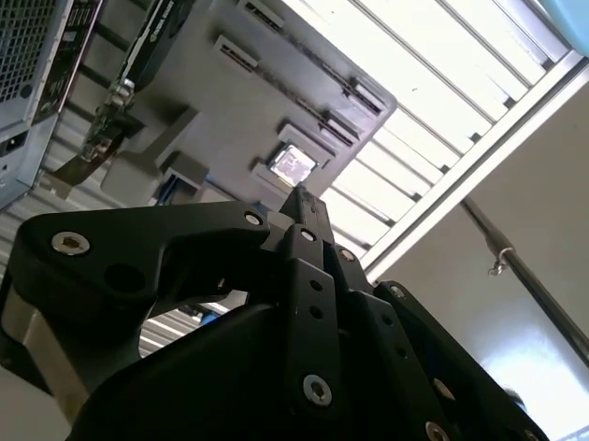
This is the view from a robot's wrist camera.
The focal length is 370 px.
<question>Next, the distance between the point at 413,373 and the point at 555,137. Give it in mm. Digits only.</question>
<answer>1381</answer>
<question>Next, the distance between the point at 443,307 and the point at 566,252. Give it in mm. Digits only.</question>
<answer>508</answer>
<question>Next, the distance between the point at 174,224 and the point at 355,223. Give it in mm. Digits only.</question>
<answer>331</answer>
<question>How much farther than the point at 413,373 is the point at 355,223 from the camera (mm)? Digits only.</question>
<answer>334</answer>
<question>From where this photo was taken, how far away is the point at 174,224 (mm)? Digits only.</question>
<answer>92</answer>
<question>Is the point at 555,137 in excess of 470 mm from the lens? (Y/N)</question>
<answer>Y.</answer>
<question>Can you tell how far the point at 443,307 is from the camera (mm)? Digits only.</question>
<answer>1605</answer>
